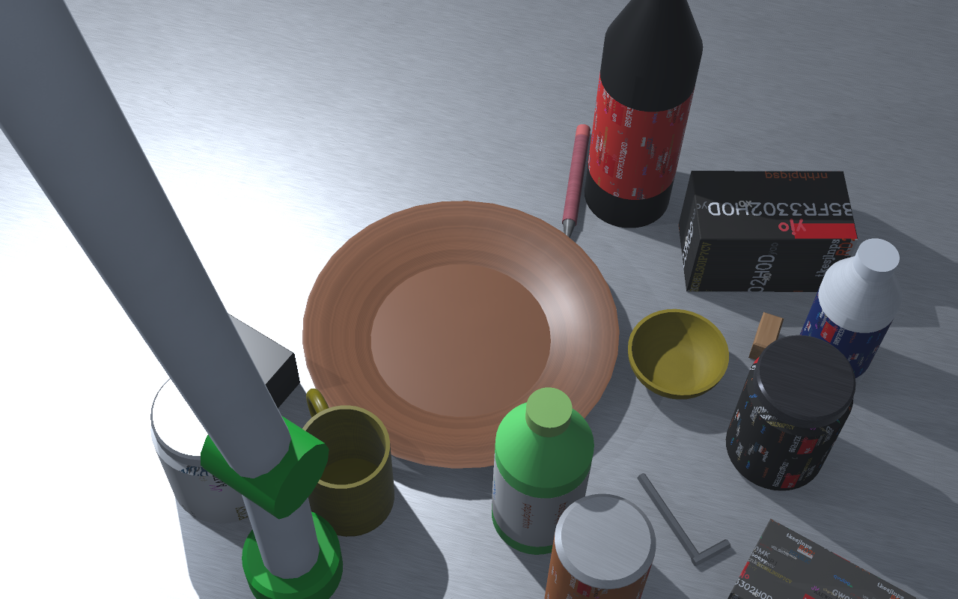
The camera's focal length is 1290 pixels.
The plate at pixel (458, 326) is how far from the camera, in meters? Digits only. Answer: 1.061
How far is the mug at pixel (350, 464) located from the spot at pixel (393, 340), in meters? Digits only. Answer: 0.116
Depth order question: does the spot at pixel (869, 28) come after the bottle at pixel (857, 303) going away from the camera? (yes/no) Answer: Yes.
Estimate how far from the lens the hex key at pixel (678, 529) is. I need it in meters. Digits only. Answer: 0.960
